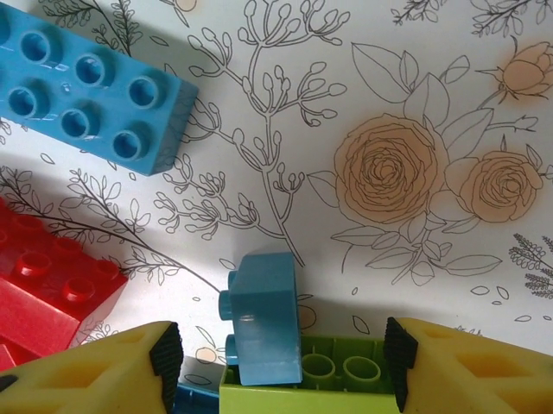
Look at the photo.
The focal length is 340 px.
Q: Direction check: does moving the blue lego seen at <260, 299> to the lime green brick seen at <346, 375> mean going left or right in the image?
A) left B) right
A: B
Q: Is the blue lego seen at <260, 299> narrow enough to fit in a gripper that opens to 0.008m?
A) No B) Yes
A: A
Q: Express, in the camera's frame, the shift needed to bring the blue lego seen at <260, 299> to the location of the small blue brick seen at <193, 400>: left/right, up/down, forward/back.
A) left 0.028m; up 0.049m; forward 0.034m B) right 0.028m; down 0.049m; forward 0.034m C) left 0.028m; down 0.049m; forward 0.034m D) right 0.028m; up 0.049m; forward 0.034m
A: C
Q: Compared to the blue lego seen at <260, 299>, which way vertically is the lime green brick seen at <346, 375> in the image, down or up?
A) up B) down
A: B
